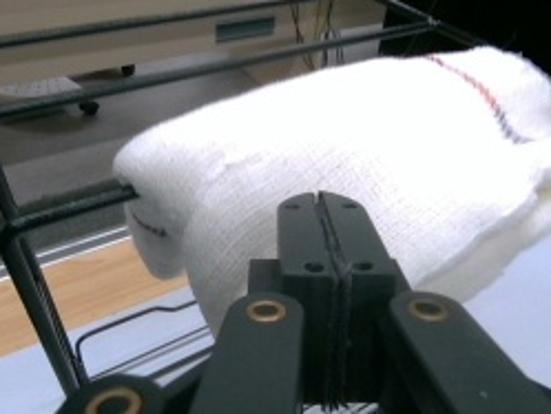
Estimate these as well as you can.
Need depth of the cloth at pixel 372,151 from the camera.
Roughly 12.9 cm from the viewpoint.
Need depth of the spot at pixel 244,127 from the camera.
Roughly 13.6 cm from the viewpoint.
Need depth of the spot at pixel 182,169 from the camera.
Roughly 13.0 cm from the viewpoint.
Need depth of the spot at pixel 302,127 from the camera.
Roughly 13.3 cm from the viewpoint.
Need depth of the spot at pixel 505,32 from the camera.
Roughly 147.0 cm from the viewpoint.
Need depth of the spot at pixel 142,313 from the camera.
Roughly 39.6 cm from the viewpoint.
